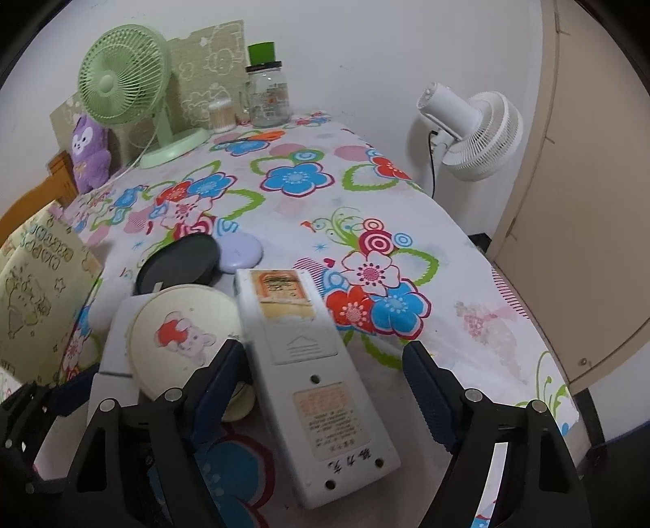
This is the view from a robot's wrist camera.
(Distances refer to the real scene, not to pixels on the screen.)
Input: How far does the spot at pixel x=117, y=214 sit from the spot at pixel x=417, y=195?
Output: 39.8 cm
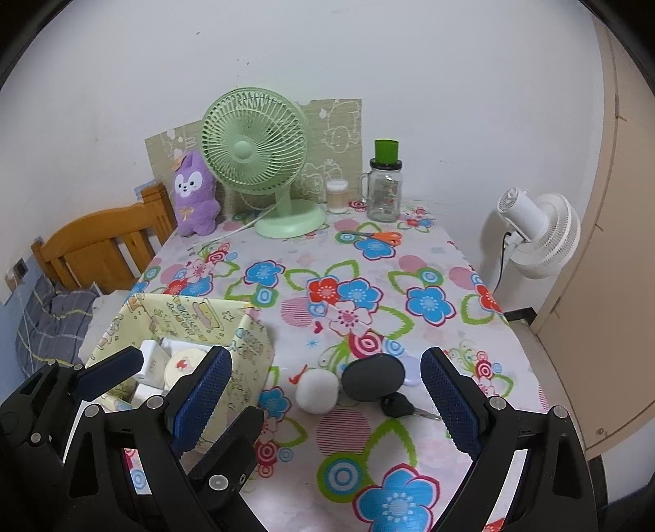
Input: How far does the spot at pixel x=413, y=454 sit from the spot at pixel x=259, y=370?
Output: 19.3 cm
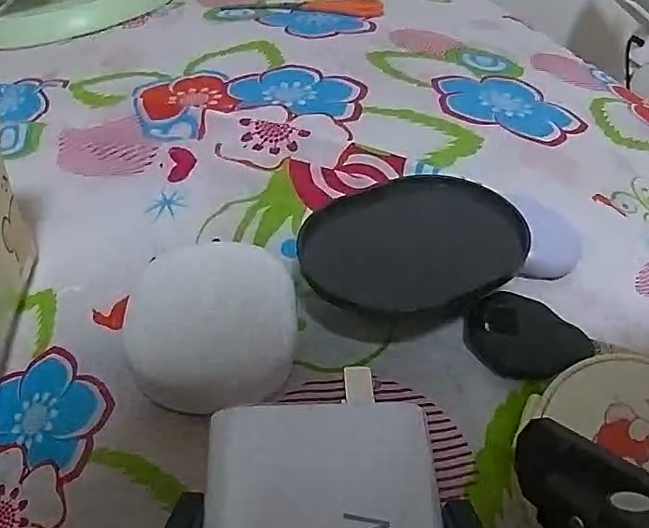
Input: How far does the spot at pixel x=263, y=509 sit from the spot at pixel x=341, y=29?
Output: 35.1 cm
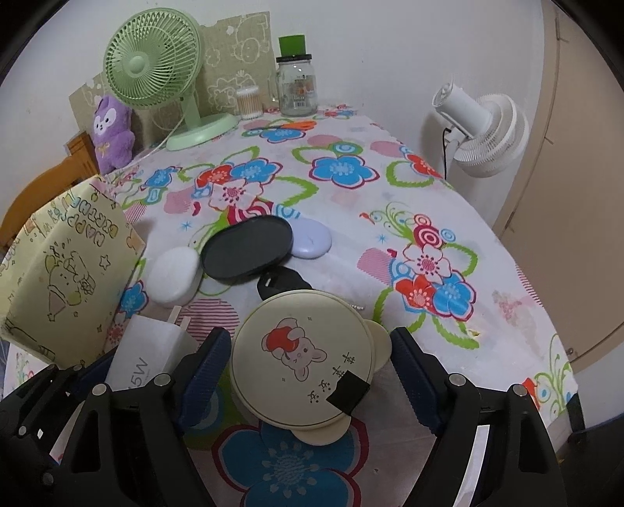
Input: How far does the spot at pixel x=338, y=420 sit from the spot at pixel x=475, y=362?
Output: 9.7 cm
